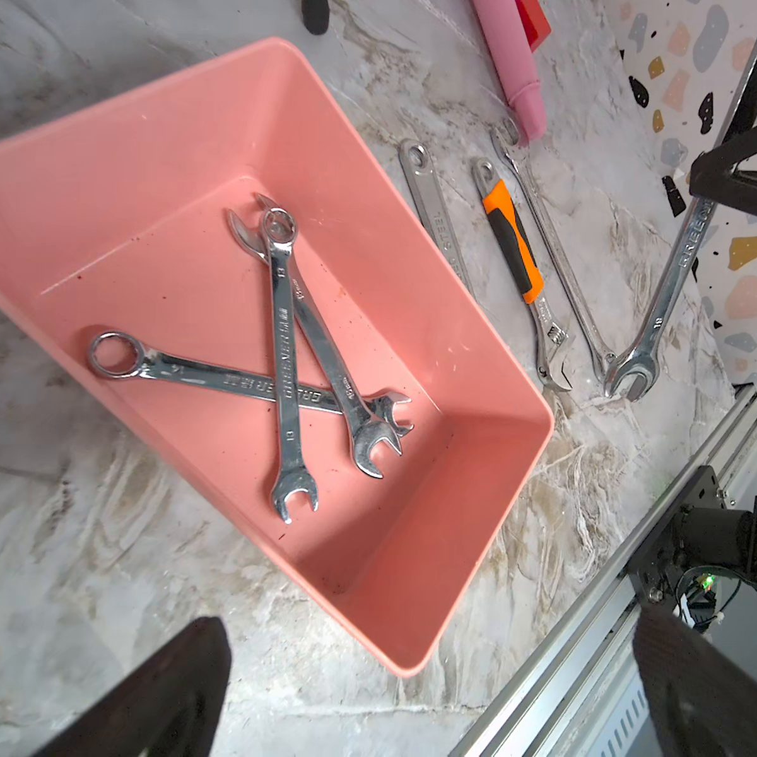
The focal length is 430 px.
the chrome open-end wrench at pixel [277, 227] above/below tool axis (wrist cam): Up by 5.7 cm.
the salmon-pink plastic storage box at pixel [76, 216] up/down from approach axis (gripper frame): Up by 7.0 cm.
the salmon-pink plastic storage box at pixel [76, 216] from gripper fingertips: 20.4 cm.
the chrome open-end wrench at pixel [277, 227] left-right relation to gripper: Left.
